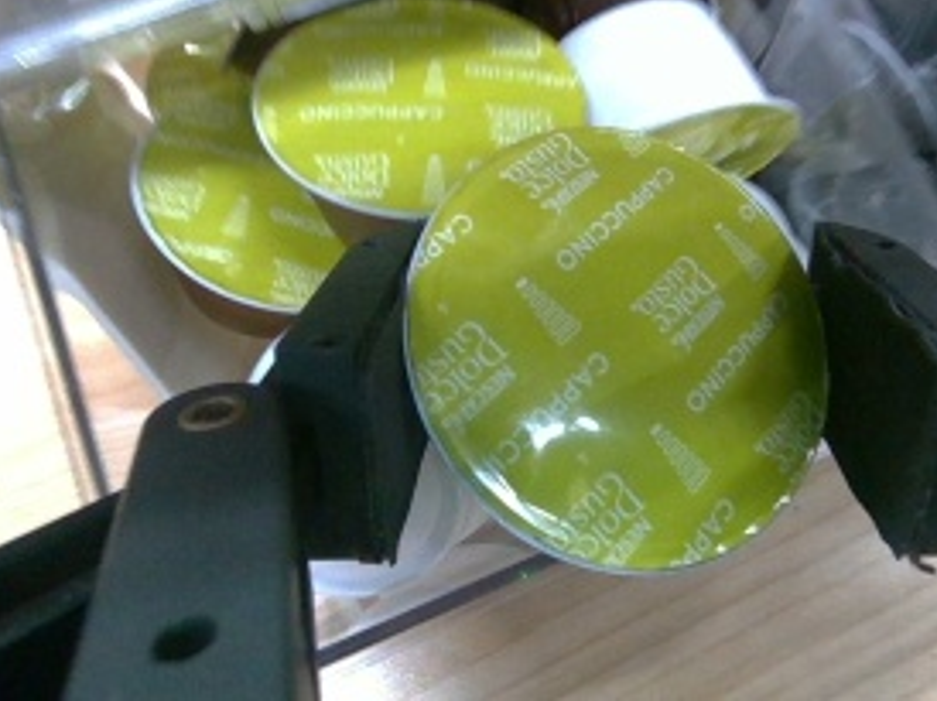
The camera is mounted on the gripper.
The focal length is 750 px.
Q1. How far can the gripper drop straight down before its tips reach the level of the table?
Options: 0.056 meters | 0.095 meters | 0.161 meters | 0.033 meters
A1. 0.095 meters

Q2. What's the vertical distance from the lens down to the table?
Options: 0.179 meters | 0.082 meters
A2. 0.179 meters

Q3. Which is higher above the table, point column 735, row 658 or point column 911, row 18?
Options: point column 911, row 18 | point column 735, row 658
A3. point column 911, row 18

